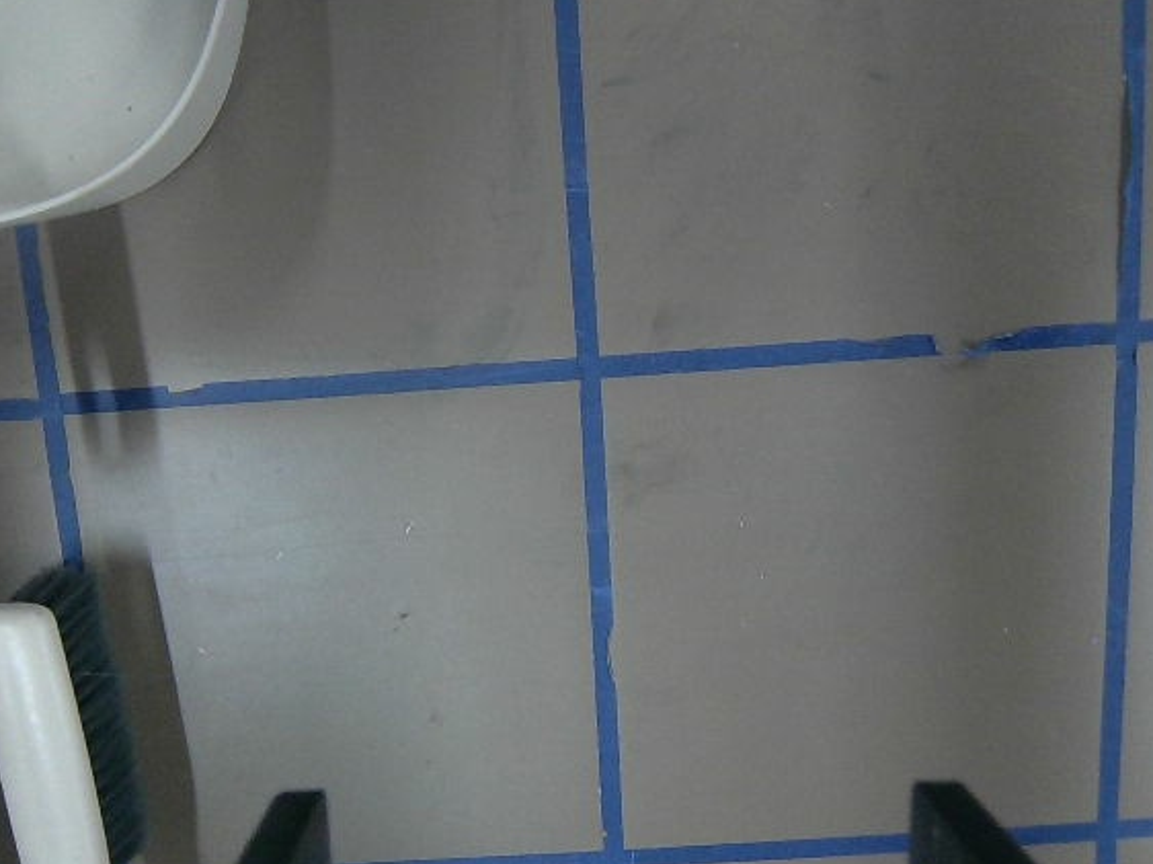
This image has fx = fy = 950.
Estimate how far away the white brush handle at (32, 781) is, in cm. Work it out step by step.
True size ≈ 3.7 cm
Endpoints: (2, 789), (88, 769)
Size in the image = sqrt((88 - 2)^2 + (789 - 769)^2) = 88 px
Depth = focal length * true size / size in the image = 950 * 3.7 / 88 = 39.9 cm
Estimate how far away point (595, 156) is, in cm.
41.2
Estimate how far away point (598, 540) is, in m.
0.442
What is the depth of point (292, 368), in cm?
43.0
